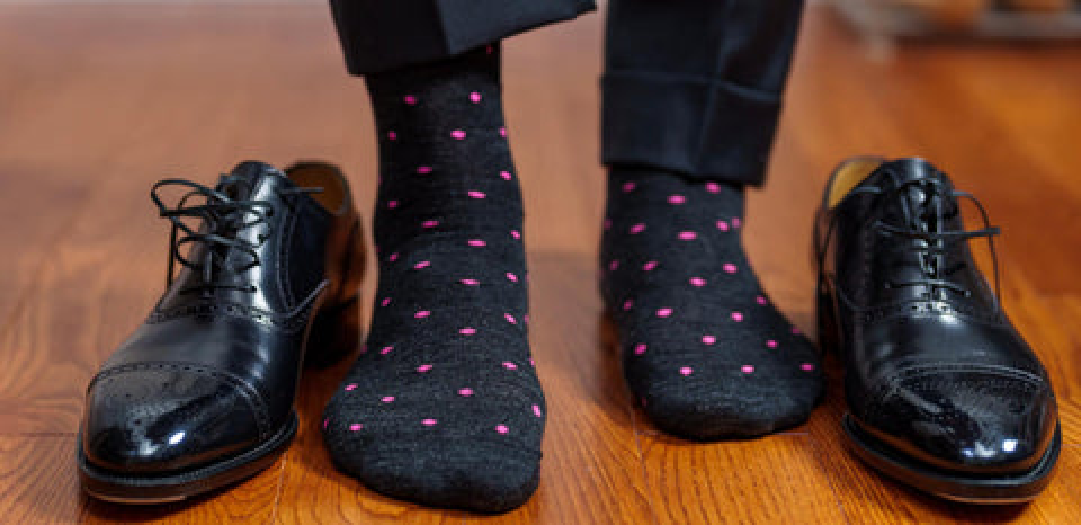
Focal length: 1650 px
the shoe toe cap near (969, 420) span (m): 0.092
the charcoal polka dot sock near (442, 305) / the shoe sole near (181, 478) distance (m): 0.180
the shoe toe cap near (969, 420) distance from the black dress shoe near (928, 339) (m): 0.060
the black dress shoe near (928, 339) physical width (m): 0.088
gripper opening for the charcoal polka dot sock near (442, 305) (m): 0.082
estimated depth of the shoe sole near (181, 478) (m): 0.819
